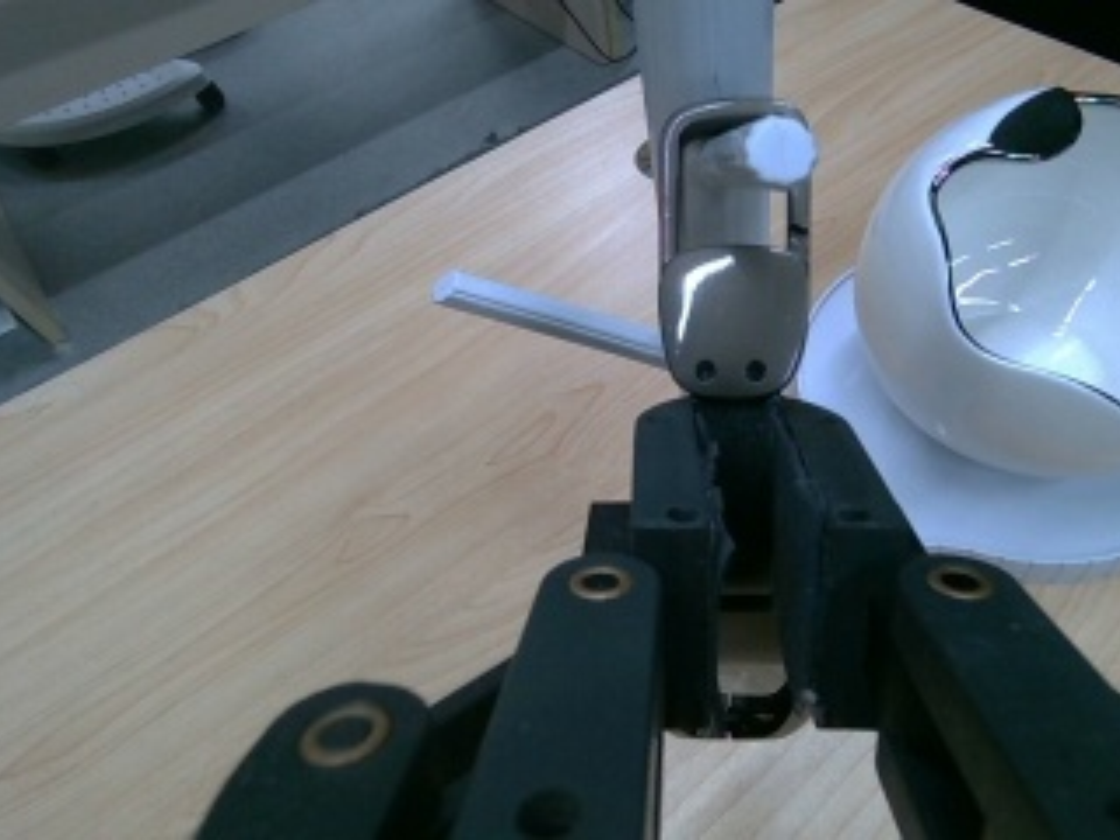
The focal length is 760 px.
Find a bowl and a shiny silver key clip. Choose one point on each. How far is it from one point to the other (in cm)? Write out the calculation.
Bowl: at (1072, 250), depth ≈ 30.2 cm
Shiny silver key clip: at (733, 285), depth ≈ 9.3 cm
Difference in the image plane ≈ 16.5 cm
Depth difference = 30.2 − 9.3 = 20.9 cm
Total distance = √(difference in the image plane² + depth difference²) = √(16.5² + 20.9²) = 26.6 cm
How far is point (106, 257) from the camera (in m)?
1.38
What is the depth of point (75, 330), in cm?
127.4
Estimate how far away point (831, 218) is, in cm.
39.5
